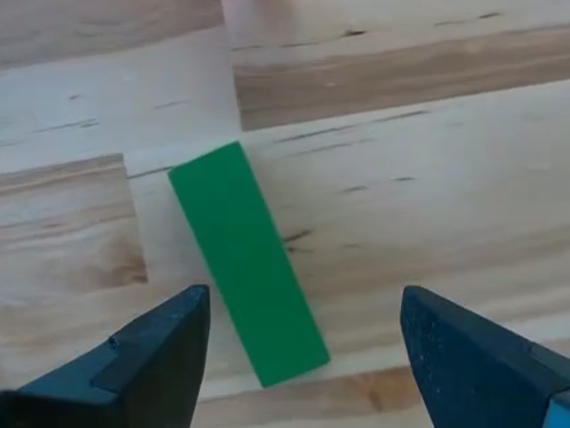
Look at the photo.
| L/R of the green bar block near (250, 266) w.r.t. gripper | left |
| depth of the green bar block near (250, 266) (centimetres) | 13.3 |
